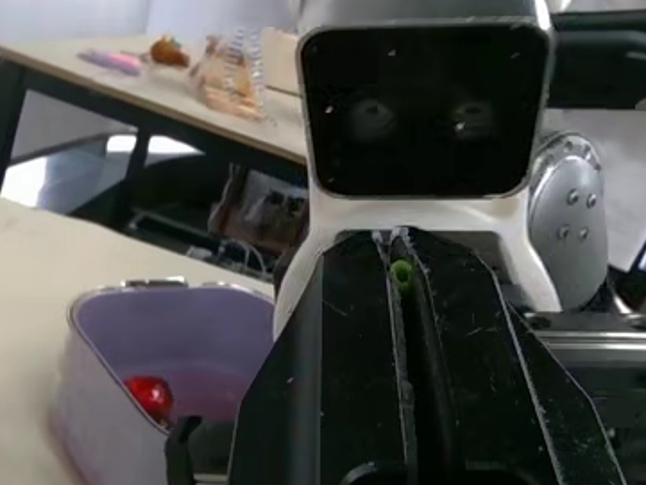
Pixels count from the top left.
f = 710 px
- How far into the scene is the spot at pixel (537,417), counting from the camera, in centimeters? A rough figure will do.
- Approximately 6 centimeters.
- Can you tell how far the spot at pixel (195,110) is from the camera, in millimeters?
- The depth is 1226 millimeters.
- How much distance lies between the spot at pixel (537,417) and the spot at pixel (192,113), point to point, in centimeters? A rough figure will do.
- 118 centimeters
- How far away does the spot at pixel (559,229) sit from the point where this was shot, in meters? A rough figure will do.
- 0.24 meters, roughly.
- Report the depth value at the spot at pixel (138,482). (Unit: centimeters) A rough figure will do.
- 33 centimeters, roughly.
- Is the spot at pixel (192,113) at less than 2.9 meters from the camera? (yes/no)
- Yes.
